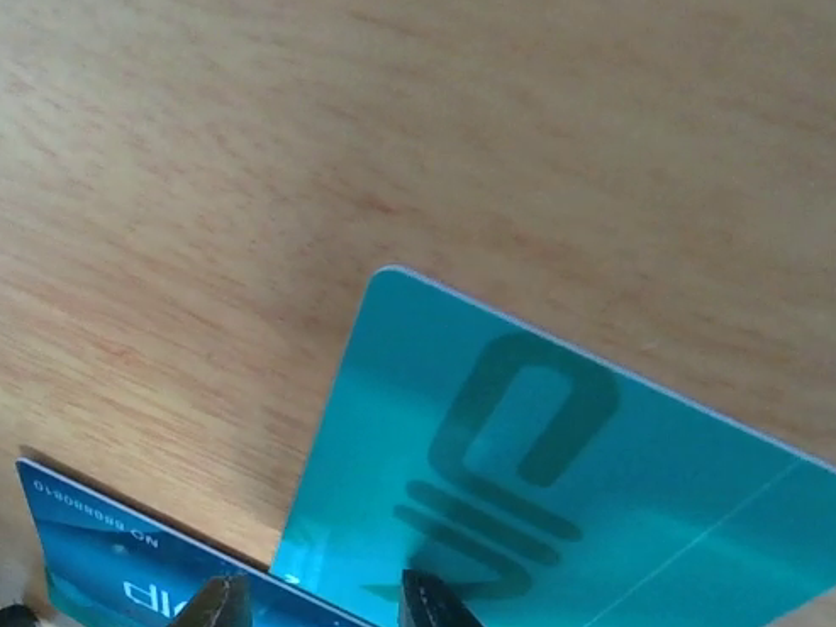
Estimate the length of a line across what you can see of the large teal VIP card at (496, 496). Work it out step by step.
Real size ~ 5.4 cm
Edges: (325, 416), (765, 623)
Size in pixels = sqrt((765 - 325)**2 + (623 - 416)**2) = 486 px
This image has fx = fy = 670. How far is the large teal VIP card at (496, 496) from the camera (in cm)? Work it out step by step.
Distance from the camera = focal length * real size / size in pixels = 670 * 5.4 / 486 = 7.4 cm
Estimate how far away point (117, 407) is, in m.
0.10
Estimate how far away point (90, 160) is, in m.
0.07
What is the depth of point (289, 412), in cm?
8.4
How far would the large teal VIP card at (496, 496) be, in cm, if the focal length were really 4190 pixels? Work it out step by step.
Distance from the camera = focal length * real size / size in pixels = 4190 * 5.4 / 486 = 46.6 cm
